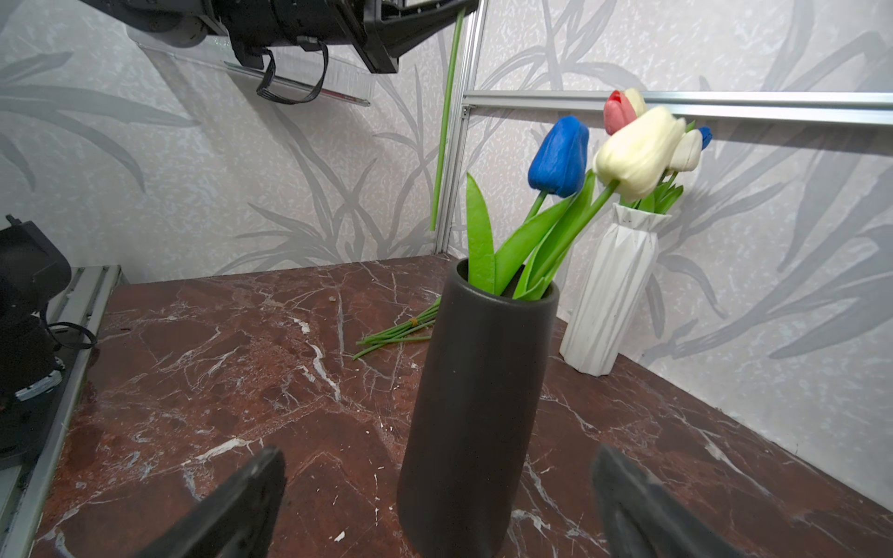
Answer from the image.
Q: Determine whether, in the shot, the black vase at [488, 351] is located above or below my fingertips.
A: The black vase at [488, 351] appears above the fingertips in the shot.
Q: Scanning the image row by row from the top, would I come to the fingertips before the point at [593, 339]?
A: No.
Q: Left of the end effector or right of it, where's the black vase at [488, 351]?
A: Right, as far as I can tell.
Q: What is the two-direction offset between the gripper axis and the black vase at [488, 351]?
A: Go 3.3 centimeters right and 2.8 centimeters down.
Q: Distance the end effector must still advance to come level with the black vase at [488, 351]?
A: 8.3 centimeters forward.
